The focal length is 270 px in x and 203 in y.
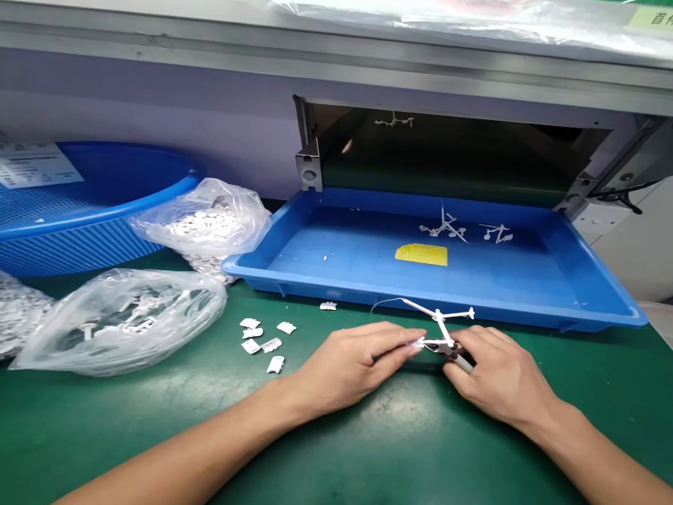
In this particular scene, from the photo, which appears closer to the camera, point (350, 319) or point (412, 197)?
point (350, 319)

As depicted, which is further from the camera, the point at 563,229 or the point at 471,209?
the point at 471,209

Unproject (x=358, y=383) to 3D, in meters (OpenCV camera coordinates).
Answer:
(0.020, 0.150, 0.227)

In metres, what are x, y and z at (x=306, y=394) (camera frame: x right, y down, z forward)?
(-0.024, 0.159, 0.230)

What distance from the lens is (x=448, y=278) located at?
43.2cm

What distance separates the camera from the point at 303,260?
0.495m

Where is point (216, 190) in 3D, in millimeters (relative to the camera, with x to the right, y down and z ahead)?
(-169, -120, 435)

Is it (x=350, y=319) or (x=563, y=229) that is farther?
(x=563, y=229)

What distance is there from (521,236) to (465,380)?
0.466 m

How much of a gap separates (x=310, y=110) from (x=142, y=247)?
0.446 metres

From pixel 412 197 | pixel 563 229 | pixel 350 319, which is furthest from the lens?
pixel 412 197

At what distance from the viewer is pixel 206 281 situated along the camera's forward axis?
1.391 feet

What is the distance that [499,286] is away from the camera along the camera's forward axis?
0.412 m

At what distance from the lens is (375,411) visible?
0.281 meters

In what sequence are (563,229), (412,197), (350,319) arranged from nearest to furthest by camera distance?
(350,319) → (563,229) → (412,197)

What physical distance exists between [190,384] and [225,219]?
11.65 inches

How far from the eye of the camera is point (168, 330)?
1.173 ft

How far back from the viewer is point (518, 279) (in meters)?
0.425

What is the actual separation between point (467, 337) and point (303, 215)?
0.438 meters

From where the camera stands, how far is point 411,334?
0.252 meters

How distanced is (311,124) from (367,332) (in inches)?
21.95

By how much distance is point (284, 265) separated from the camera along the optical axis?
0.485 meters

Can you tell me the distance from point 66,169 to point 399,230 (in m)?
0.674
